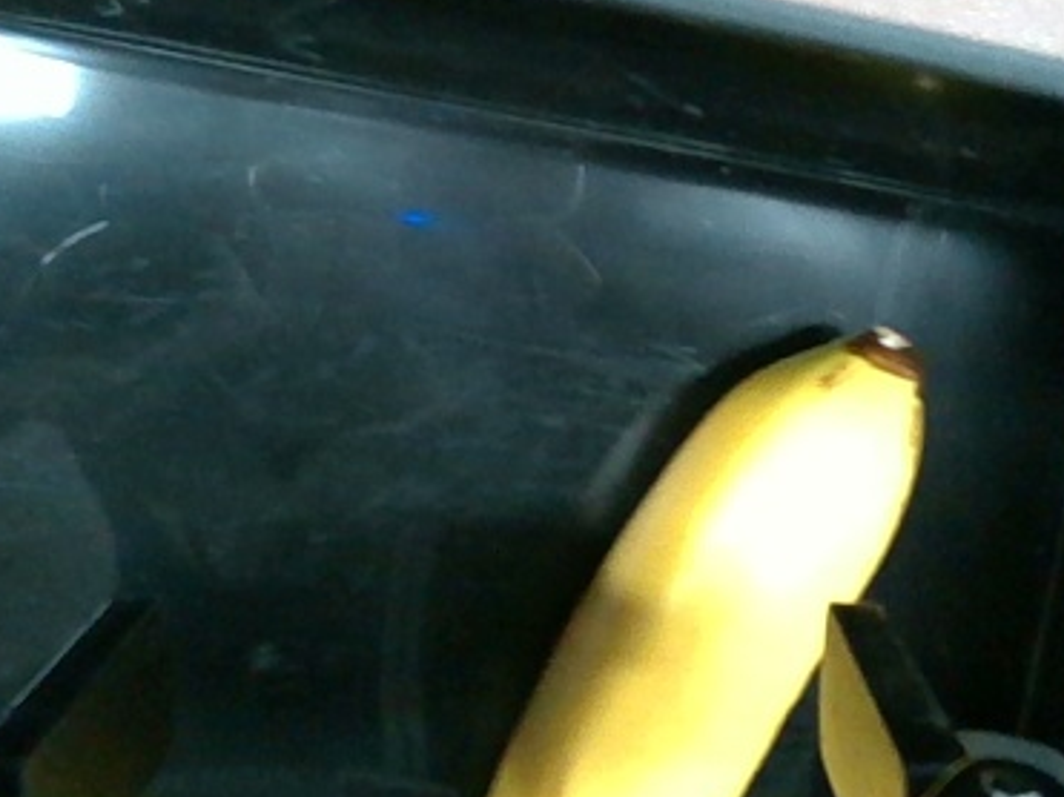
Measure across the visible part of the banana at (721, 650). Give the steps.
Physical size ≈ 3.9 cm
Endpoints: (591, 579), (802, 695)
Apparent size = √((802 − 591)² + (695 − 579)²) = 241 px
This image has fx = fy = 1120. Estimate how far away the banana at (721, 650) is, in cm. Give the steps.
Depth = focal length × physical size / apparent size = 1120 × 3.9 / 241 = 18.1 cm
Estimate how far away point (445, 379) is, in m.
0.203
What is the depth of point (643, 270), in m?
0.205
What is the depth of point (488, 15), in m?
0.127
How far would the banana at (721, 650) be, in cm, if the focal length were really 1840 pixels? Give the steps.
Depth = focal length × physical size / apparent size = 1840 × 3.9 / 241 = 29.8 cm
